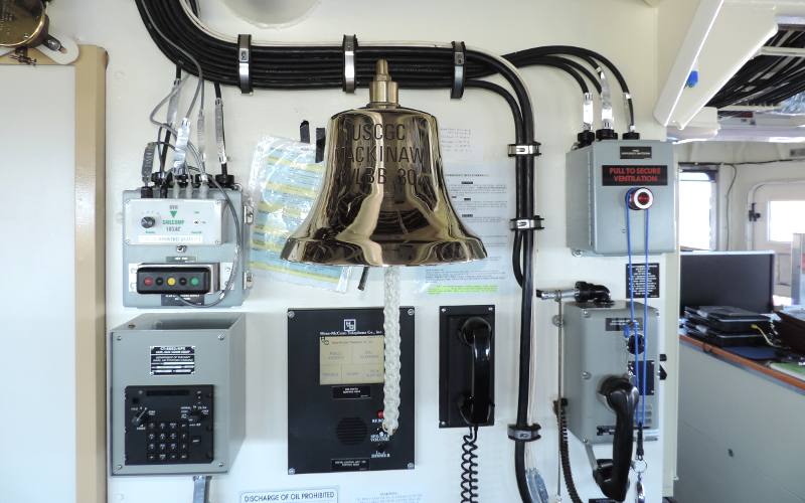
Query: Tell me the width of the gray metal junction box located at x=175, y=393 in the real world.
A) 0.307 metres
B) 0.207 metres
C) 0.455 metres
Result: B) 0.207 metres
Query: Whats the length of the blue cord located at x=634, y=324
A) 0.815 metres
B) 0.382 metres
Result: B) 0.382 metres
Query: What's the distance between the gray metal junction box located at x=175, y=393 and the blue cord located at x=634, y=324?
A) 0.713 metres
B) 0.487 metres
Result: A) 0.713 metres
